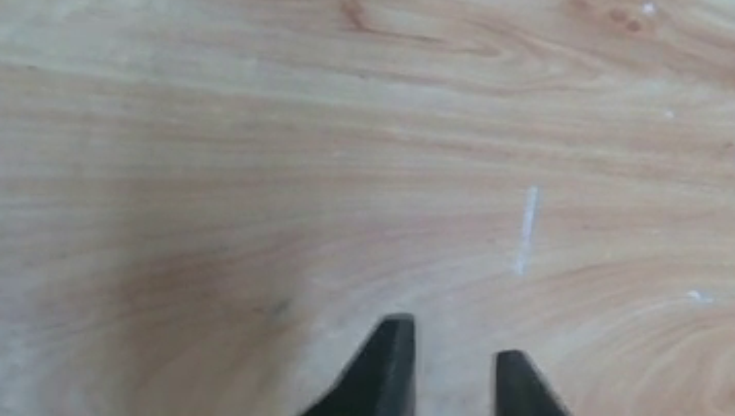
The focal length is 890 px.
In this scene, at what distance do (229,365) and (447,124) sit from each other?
0.075 metres

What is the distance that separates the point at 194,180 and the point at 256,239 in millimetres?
18

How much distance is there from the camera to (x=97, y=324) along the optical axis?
0.188m

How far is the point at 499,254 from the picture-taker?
21.5 cm

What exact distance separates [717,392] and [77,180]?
16.9 cm

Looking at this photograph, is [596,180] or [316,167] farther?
[596,180]

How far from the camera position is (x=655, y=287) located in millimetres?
227

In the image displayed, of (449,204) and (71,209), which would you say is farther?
(449,204)

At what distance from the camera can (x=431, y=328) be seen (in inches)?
8.22

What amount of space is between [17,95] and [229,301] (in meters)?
0.059

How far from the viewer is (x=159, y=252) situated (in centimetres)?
19.2

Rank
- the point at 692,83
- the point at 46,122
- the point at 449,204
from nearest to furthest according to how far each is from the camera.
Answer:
1. the point at 46,122
2. the point at 449,204
3. the point at 692,83

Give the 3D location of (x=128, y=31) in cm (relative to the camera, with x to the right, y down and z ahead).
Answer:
(-4.9, -3.6, 19.3)

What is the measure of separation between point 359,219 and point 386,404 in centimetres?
9.7

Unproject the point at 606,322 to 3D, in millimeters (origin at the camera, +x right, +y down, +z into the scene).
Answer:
(62, 29, 223)

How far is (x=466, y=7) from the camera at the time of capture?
0.215m

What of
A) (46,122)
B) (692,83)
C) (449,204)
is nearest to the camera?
(46,122)

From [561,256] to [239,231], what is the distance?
0.079 metres

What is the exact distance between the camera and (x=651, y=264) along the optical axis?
0.227 metres

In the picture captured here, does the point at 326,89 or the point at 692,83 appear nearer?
the point at 326,89

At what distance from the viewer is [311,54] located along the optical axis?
0.669 feet

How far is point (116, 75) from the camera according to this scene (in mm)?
192

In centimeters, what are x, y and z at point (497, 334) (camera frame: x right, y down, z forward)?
(3.2, 3.1, 21.4)
